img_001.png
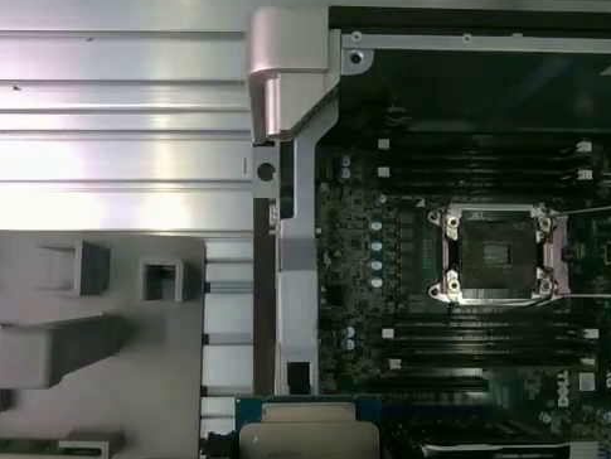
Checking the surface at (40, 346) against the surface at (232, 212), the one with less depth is the surface at (40, 346).
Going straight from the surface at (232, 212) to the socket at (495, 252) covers 201 mm.
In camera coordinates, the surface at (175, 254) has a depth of 375 mm.
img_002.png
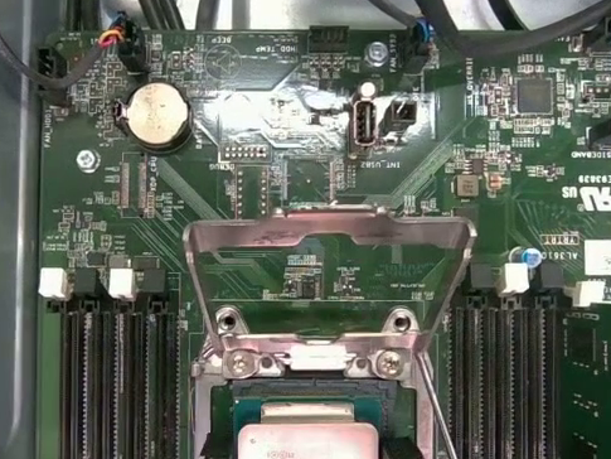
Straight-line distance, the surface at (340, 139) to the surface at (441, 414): 95 mm.
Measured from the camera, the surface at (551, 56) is 174 mm away.
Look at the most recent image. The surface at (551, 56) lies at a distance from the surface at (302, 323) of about 122 mm.
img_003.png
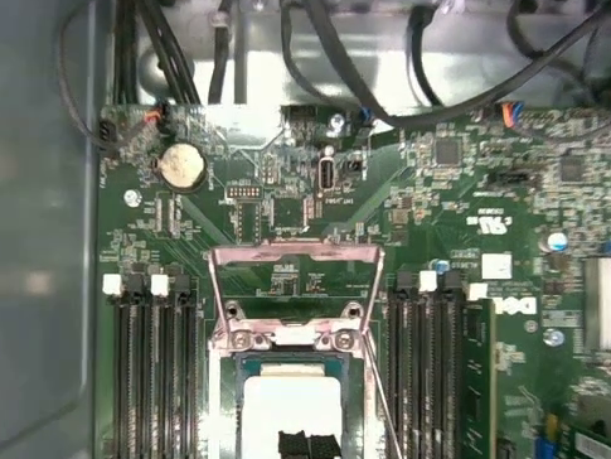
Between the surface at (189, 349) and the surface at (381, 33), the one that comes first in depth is the surface at (189, 349).
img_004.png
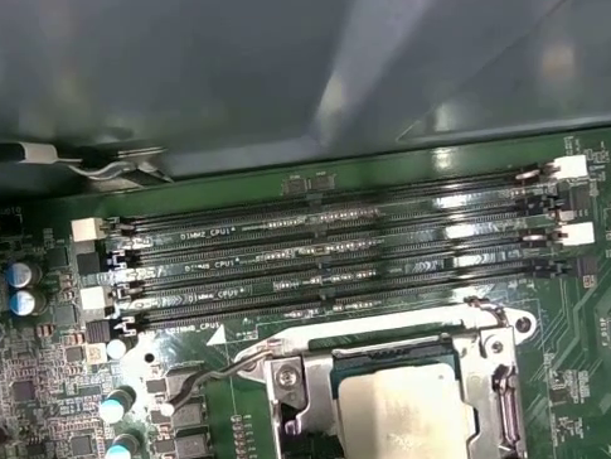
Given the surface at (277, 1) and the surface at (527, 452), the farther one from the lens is the surface at (527, 452).
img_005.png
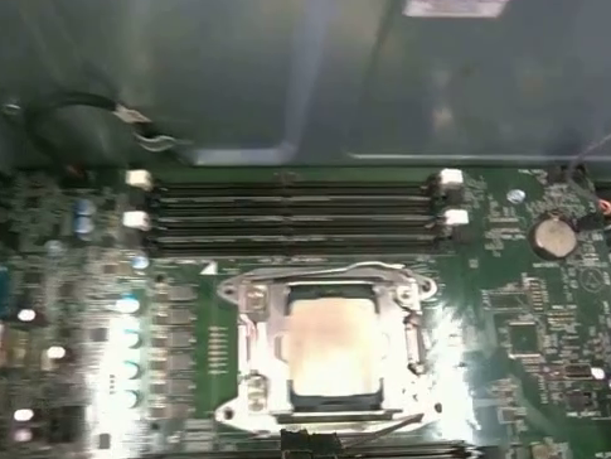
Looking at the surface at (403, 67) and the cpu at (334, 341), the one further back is the cpu at (334, 341).
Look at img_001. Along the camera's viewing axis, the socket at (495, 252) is 377 mm out.
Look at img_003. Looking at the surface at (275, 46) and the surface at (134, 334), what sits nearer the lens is the surface at (134, 334).
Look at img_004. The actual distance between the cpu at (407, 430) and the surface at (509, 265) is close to 65 mm.
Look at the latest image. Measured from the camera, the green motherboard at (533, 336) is 241 mm away.
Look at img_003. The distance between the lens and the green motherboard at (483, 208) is 239 mm.
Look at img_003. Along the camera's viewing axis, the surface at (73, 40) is 212 mm out.
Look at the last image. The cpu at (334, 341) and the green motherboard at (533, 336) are 98 mm apart.
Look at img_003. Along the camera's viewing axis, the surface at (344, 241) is 235 mm out.
